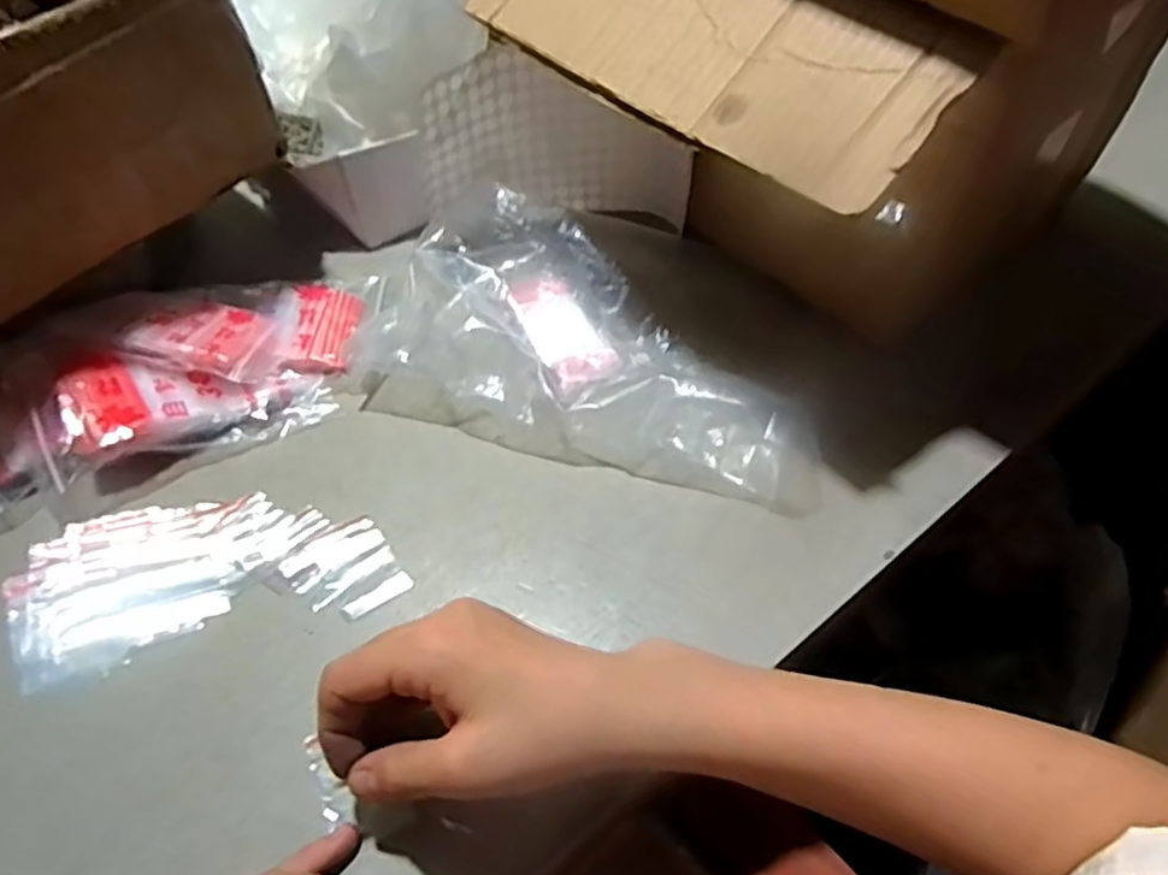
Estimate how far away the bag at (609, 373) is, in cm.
49.7
